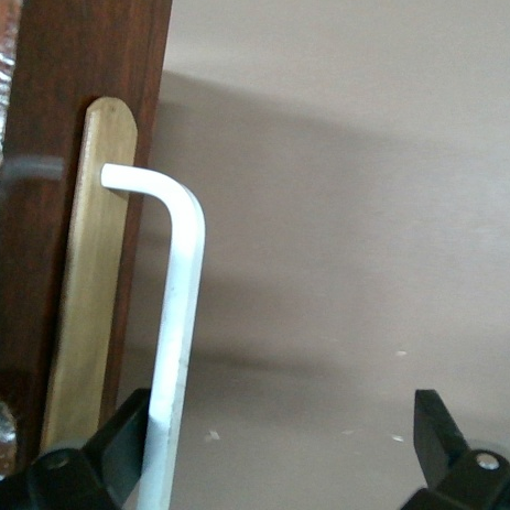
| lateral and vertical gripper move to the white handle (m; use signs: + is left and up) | (+0.031, +0.080) |
